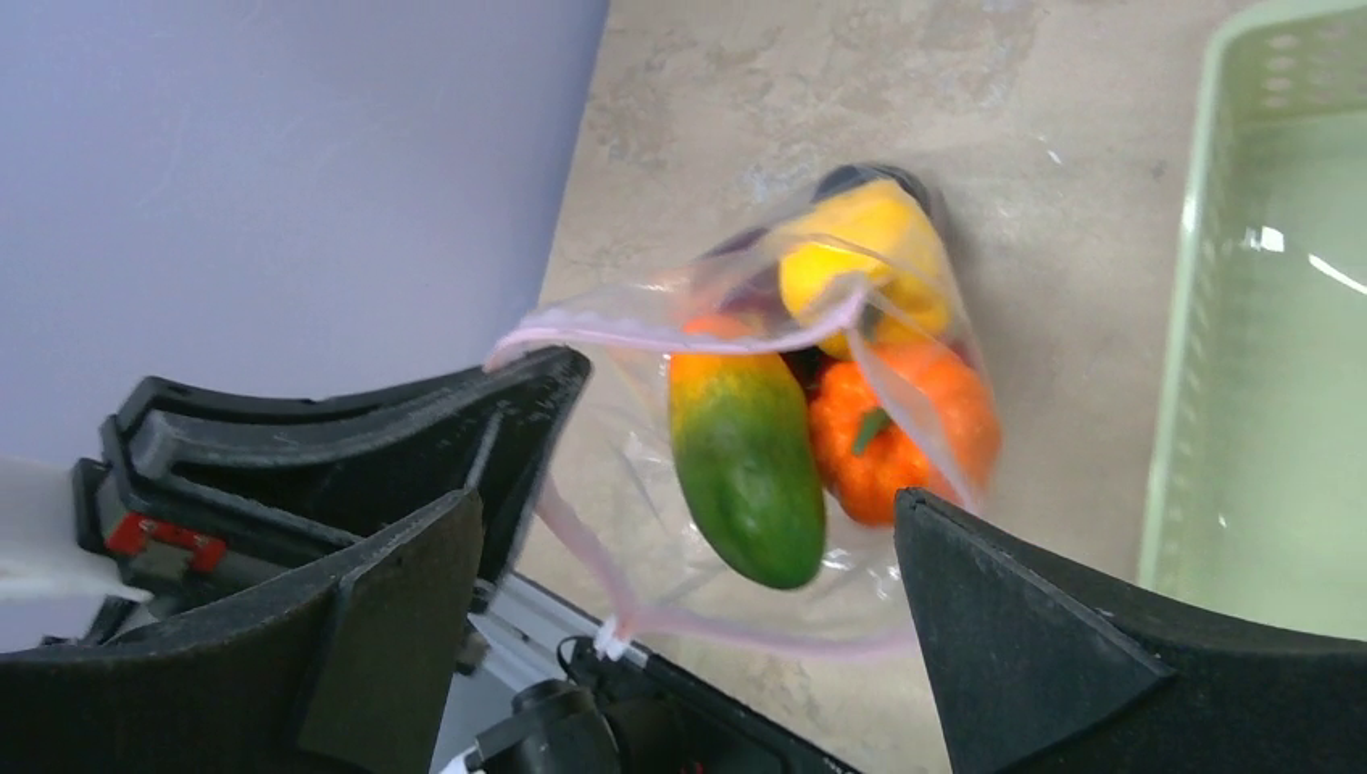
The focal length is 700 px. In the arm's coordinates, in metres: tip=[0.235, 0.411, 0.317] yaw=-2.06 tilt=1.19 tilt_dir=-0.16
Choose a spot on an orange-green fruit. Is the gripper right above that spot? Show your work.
Orange-green fruit: at (737, 402)
Where the gripper would land: (1043, 554)
Offset right in the picture ~ -0.055 m
Offset up in the picture ~ 0.052 m
Picture right, in the arm's axes = (cos(yaw), sin(yaw)) = (cos(-2.06), sin(-2.06)) = (-0.470, -0.883)
Picture up, in the arm's axes = (-sin(yaw), cos(yaw)) = (0.883, -0.470)
Move = offset right * picture right + offset up * picture up = -0.055 * (-0.470, -0.883) + 0.052 * (0.883, -0.470) = (0.072, 0.024) m
Target = tip + move = (0.235, 0.411) + (0.072, 0.024) = (0.307, 0.435) m
Distance to move = sqrt(0.072**2 + 0.024**2) = 0.076 m
Lined up (within 0.02 m)? 0.076 >= 0.02, so no
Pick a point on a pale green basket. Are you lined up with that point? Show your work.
Pale green basket: at (1264, 315)
Where the gripper would land: (1043, 554)
Offset right in the picture ~ 0.112 m
Offset up in the picture ~ 0.107 m
Picture right, in the arm's axes = (cos(yaw), sin(yaw)) = (cos(-2.06), sin(-2.06)) = (-0.470, -0.883)
Picture up, in the arm's axes = (-sin(yaw), cos(yaw)) = (0.883, -0.470)
Move = offset right * picture right + offset up * picture up = 0.112 * (-0.470, -0.883) + 0.107 * (0.883, -0.470) = (0.042, -0.149) m
Target = tip + move = (0.235, 0.411) + (0.042, -0.149) = (0.277, 0.262) m
Distance to move = sqrt(0.042**2 + (-0.149)**2) = 0.155 m
Lined up (within 0.02 m)? 0.155 >= 0.02, so no
